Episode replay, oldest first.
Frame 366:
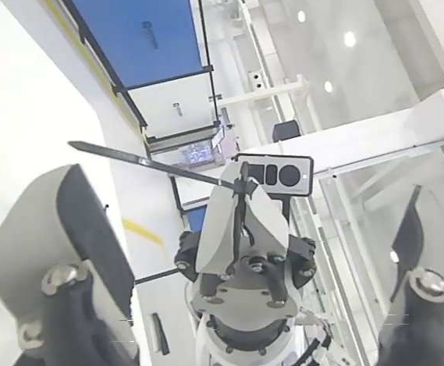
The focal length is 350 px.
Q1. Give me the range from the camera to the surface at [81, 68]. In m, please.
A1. 2.27 meters

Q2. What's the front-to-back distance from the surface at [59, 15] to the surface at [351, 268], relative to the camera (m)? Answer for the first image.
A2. 2.91 meters

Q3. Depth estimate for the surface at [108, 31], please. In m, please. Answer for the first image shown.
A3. 2.16 meters

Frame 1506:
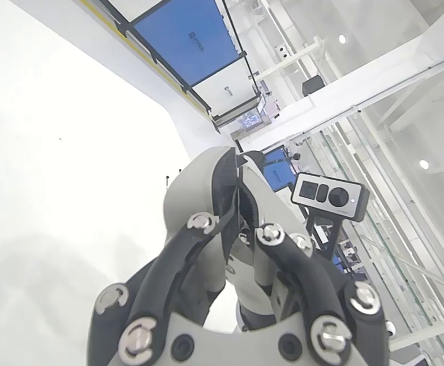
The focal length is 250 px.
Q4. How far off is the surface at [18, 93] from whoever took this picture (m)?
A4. 0.29 meters

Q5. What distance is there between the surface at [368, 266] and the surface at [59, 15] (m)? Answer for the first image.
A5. 4.51 meters

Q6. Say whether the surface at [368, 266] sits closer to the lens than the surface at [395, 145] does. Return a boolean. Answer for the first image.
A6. false

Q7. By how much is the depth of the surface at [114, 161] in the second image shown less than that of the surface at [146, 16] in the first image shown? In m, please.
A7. 1.69 meters

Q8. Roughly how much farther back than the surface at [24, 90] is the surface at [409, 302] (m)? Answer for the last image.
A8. 4.42 meters

